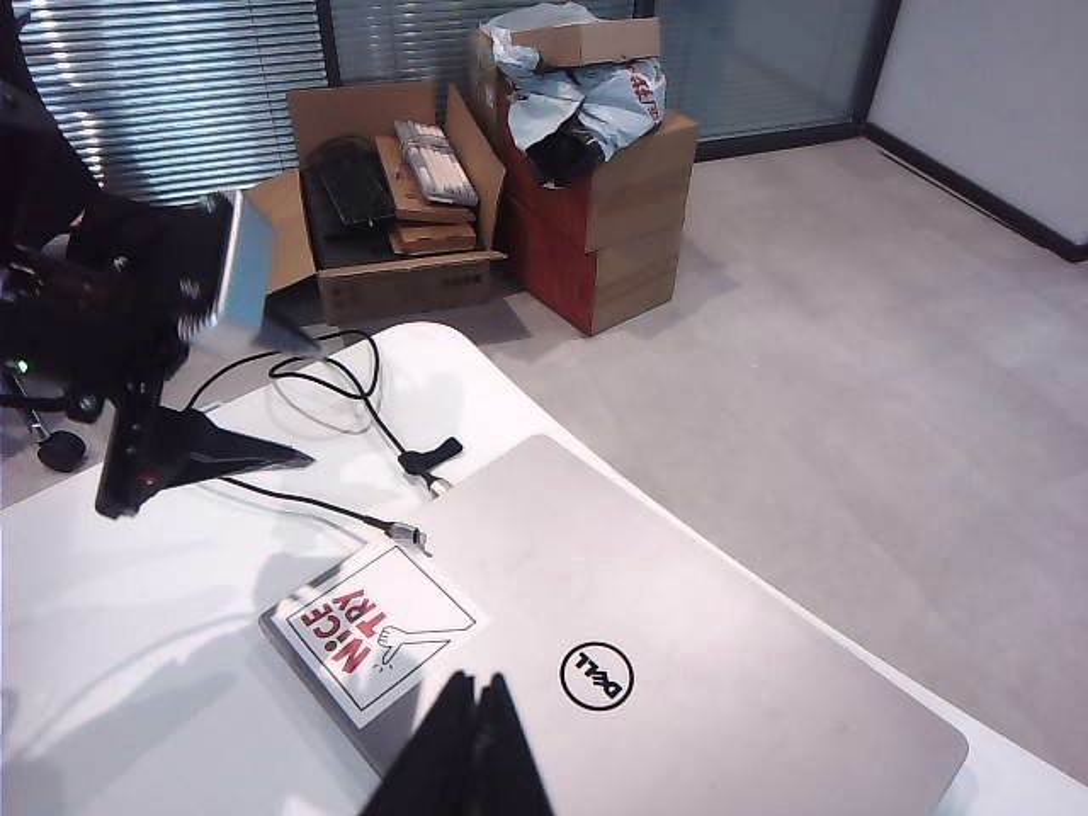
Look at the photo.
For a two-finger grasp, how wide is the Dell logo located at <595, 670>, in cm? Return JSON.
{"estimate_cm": 4.0}
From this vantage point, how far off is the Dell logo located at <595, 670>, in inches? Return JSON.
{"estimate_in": 16.7}
